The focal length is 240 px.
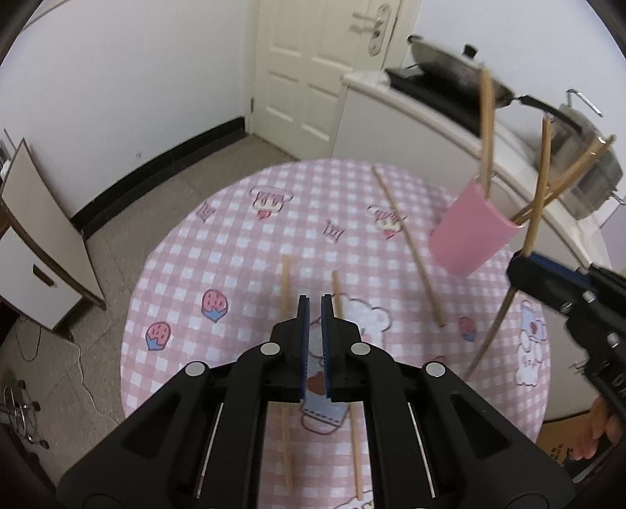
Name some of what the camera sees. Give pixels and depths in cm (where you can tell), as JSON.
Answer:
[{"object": "pink checked round table", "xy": [234, 234], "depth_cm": 25.6}, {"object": "steel pot", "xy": [594, 183]}, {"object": "pink cup", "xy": [465, 234], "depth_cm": 22.8}, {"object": "white counter", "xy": [391, 117], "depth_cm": 45.9}, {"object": "closed door", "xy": [313, 78], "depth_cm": 103.2}]

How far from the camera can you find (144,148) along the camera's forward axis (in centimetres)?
107.7

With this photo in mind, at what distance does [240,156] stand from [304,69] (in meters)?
0.68

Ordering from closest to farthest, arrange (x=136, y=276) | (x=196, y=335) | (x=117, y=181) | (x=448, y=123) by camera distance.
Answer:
1. (x=196, y=335)
2. (x=448, y=123)
3. (x=136, y=276)
4. (x=117, y=181)

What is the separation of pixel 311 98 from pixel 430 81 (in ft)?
2.63

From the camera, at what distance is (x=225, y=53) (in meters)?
1.05

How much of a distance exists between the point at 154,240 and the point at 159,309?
1032 millimetres

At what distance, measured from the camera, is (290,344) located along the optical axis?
0.08 meters

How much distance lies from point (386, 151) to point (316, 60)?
80.8 centimetres

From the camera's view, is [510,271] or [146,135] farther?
[146,135]

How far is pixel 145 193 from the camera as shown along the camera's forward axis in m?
1.16

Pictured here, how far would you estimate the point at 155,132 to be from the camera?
3.542 feet

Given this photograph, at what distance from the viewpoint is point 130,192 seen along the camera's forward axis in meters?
1.12

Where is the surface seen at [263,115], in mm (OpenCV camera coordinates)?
(-339, -831, 1418)

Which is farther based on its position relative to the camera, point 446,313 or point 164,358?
point 446,313

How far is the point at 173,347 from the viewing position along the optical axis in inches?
6.95

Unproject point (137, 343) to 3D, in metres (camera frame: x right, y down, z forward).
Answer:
(-0.168, 0.096, 0.169)

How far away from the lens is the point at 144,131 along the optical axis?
39.96 inches
